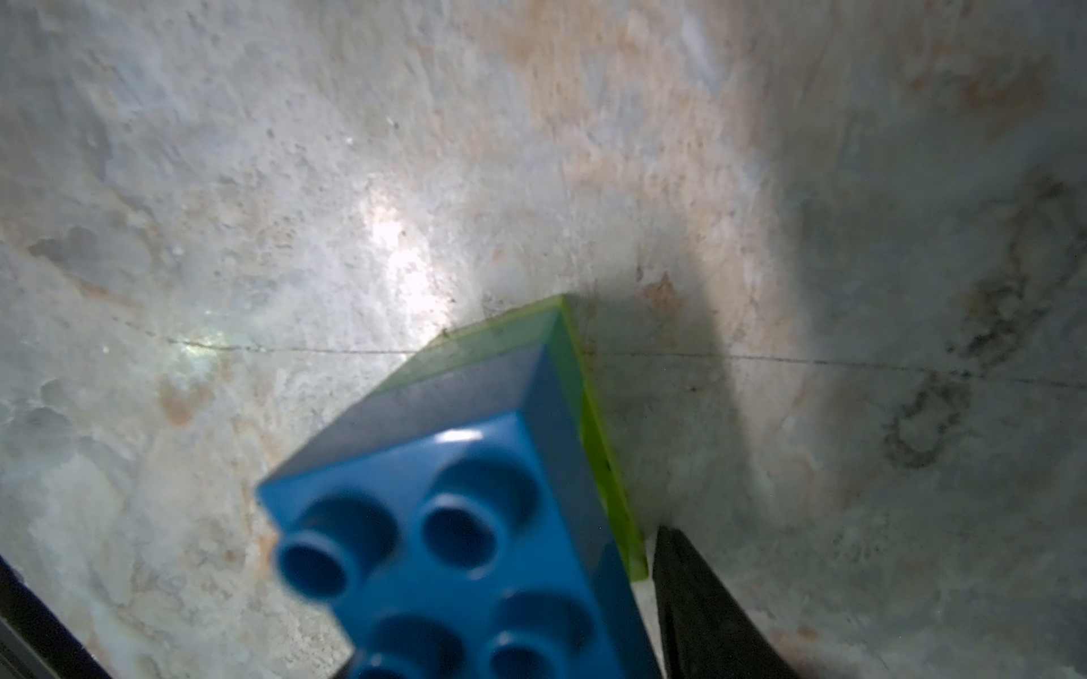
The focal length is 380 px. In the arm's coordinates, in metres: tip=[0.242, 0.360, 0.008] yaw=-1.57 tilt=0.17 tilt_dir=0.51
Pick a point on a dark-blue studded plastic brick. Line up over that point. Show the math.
Dark-blue studded plastic brick: pixel (470, 548)
Where the gripper would land: (555, 549)
Gap right in the image ≈ -0.008 m
Gap up in the image ≈ 0.040 m
Image right, in the arm's axes = (cos(yaw), sin(yaw)) = (cos(-1.57), sin(-1.57)) = (0.001, -1.000)
Image up, in the arm's axes = (-sin(yaw), cos(yaw)) = (1.000, 0.001)
Move = gap right * image right + gap up * image up = -0.008 * (0.001, -1.000) + 0.040 * (1.000, 0.001) = (0.040, 0.008) m
Target = tip + move = (0.242, 0.360) + (0.040, 0.008) = (0.282, 0.368) m
Length of the move = sqrt(0.040^2 + 0.008^2) = 0.041 m
Lined up before the move (within 0.02 m)? 0.041 >= 0.02, so no
